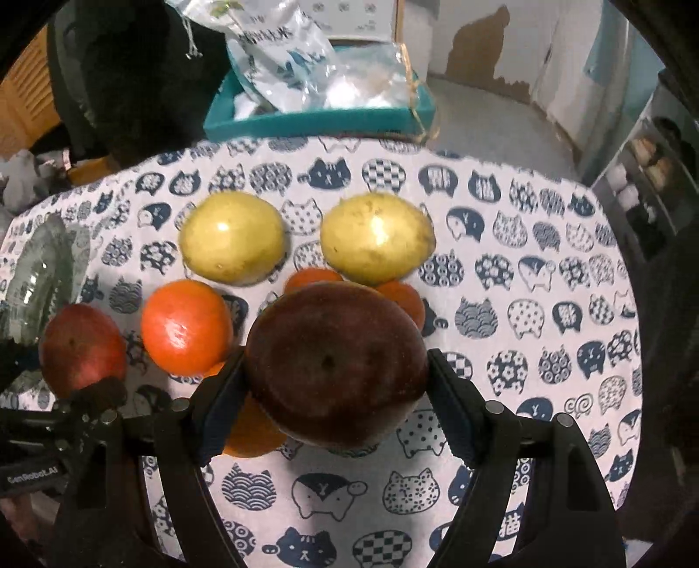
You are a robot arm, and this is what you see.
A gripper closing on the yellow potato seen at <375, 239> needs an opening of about 0.075 m.
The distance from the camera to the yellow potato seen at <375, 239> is 0.164 m.
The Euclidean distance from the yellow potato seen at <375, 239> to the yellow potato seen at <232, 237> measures 0.090 m.
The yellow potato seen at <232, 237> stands 0.053 m high.
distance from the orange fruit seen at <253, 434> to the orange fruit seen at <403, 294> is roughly 0.124 m
